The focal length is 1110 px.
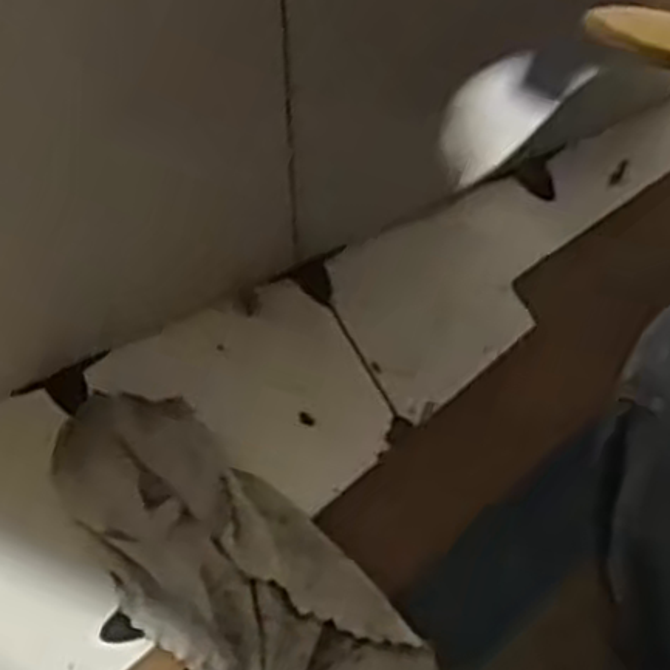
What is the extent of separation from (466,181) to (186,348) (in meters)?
0.25

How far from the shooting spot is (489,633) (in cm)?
74.9

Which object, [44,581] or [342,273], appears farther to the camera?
[342,273]

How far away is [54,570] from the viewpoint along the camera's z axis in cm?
75.4

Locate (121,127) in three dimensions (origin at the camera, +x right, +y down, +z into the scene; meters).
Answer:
(-0.128, -0.124, 0.670)

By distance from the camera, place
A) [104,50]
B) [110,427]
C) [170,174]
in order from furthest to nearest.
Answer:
[110,427] > [170,174] > [104,50]

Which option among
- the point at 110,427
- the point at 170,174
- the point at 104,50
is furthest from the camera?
the point at 110,427

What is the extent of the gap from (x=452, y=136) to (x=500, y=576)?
12.33 inches

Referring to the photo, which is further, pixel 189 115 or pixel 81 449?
pixel 81 449

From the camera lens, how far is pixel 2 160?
678 mm

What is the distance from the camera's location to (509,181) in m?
0.88

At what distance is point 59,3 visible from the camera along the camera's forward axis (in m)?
0.60

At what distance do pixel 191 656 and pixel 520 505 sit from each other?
25.1 centimetres

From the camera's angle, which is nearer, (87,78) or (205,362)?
(87,78)

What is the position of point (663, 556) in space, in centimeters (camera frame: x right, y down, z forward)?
(10.4, 7.0, 34.6)

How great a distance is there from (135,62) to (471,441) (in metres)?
0.34

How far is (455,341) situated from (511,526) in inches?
5.56

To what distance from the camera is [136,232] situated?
2.390 ft

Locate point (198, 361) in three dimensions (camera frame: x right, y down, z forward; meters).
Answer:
(-0.100, 0.020, 0.816)

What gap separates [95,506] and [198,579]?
0.09 metres

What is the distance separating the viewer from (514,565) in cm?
76.0

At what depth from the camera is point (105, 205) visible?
0.71m

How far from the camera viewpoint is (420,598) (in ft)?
2.51
